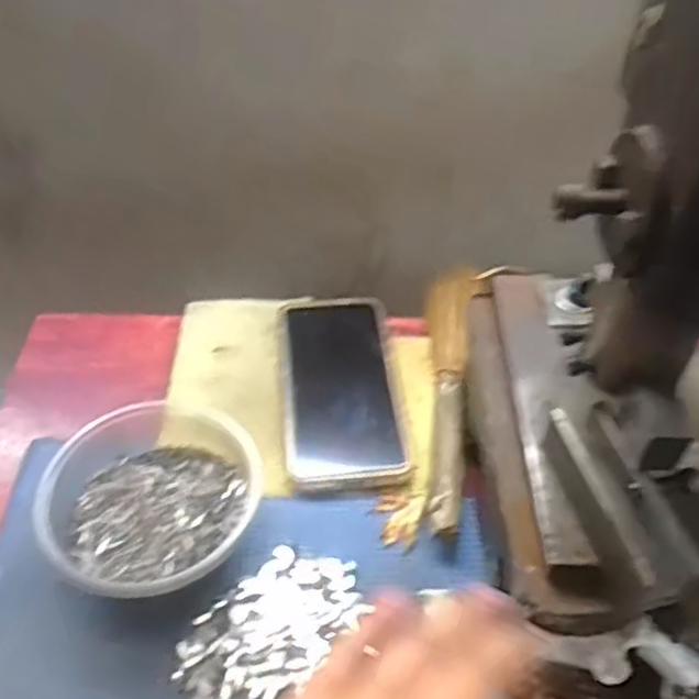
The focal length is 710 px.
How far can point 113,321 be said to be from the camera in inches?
21.35

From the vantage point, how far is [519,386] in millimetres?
388

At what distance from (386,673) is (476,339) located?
251 mm

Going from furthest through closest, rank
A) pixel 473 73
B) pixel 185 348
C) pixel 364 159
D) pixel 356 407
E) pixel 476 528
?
pixel 364 159
pixel 473 73
pixel 185 348
pixel 356 407
pixel 476 528

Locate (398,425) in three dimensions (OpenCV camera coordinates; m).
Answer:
(0.031, 0.049, 0.454)

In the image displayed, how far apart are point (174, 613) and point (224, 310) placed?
0.24 m

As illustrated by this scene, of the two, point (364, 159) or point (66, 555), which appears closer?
point (66, 555)

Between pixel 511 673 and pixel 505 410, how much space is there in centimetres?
17.5

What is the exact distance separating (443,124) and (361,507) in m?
0.34

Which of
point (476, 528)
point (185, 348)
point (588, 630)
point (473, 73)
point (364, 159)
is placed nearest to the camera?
point (588, 630)

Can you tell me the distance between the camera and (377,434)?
1.481 feet

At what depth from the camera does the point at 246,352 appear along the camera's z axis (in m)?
0.51

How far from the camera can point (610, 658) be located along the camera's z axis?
0.34 m

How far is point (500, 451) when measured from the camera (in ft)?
1.23

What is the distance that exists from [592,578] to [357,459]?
0.17 meters

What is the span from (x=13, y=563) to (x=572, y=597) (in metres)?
0.29

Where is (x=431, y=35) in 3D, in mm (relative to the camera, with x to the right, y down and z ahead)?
(63, -243, 551)

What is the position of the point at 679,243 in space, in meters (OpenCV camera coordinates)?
(0.116, -0.037, 0.249)

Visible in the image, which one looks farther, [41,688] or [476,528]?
[476,528]

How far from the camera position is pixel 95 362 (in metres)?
0.51

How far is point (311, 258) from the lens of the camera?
2.416 feet

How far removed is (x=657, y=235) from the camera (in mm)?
255
